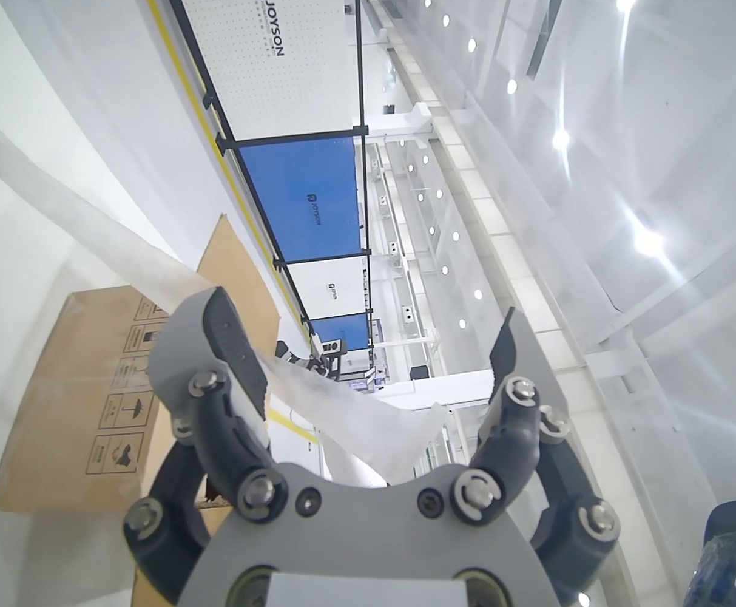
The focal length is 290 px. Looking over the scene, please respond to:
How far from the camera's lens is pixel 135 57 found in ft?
4.214

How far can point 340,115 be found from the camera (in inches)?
84.51

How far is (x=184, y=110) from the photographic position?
5.630ft

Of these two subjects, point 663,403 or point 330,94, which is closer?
point 330,94

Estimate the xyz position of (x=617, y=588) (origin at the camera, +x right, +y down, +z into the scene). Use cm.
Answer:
(368.4, 424.1, 373.8)

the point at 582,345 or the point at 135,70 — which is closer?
the point at 135,70

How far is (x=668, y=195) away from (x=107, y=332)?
506.7 centimetres

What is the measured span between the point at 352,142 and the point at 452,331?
216.56 inches

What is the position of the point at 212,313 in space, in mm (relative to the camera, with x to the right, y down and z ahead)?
(-52, 3, 95)

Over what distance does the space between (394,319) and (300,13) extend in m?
6.019

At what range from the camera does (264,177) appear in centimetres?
247.9

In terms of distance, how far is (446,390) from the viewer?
562.6cm

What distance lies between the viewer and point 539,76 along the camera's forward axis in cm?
446.3

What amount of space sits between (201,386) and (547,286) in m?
6.165

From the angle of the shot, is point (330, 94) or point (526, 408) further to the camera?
point (330, 94)

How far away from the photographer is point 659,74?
2.891 meters

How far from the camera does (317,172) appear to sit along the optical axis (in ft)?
8.218

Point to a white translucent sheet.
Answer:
(350, 402)
